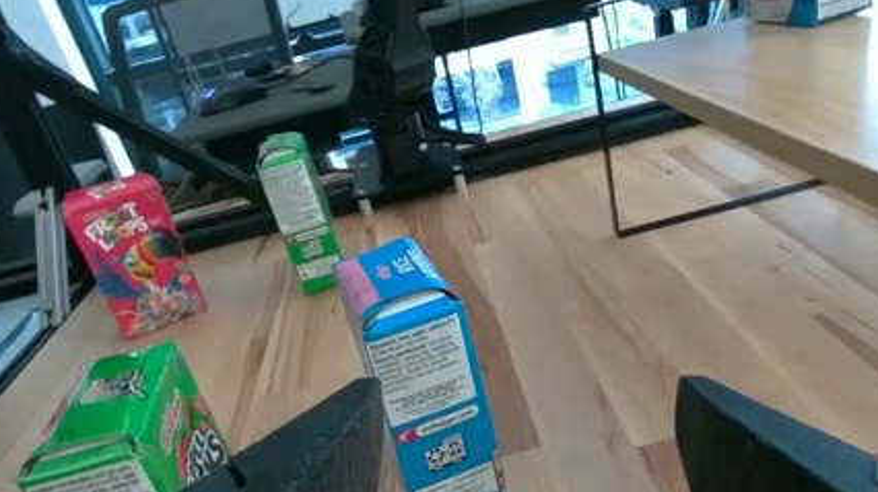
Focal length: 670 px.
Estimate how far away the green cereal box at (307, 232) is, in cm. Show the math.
Physical size ~ 13.6 cm
Edges: (275, 134), (325, 287)
Apparent size = sqrt((325 - 275)**2 + (287 - 134)**2) = 161 px
Distance from the camera = focal length * physical size / apparent size = 670 * 13.6 / 161 = 56.6 cm
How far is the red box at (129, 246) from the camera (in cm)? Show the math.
Physical size ~ 12.9 cm
Edges: (103, 183), (162, 323)
Apparent size = sqrt((162 - 103)**2 + (323 - 183)**2) = 152 px
Distance from the camera = focal length * physical size / apparent size = 670 * 12.9 / 152 = 56.9 cm
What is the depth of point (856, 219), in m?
0.492
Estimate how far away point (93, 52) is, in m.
3.445
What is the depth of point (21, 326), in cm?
65.4
